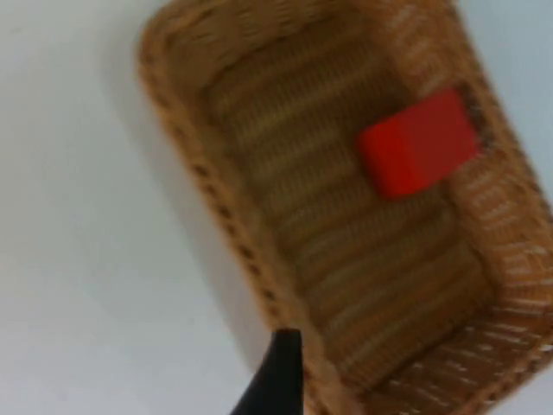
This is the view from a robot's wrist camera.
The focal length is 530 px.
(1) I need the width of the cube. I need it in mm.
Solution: 47
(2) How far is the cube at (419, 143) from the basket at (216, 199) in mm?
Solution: 126
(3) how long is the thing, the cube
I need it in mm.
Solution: 71
